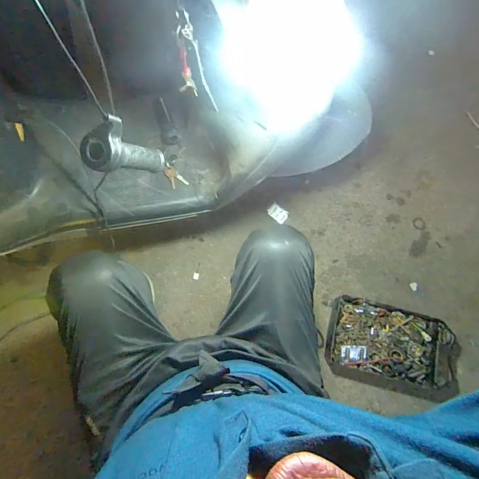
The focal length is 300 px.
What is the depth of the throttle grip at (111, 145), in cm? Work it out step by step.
Opposite edges: (80, 153), (162, 153)
True span ≈ 11.4 cm
Span in the image = 162 − 80 = 82 px
Depth = focal length × true span ÷ span in the image = 300 × 11.4 ÷ 82 = 41.7 cm
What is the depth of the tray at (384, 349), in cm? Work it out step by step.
Opposite edges: (326, 331), (456, 365)
True span ≈ 41.1 cm
Span in the image = √((456 − 326)² + (365 − 331)²) = 134 px
Depth = focal length × true span ÷ span in the image = 300 × 41.1 ÷ 134 = 92.0 cm
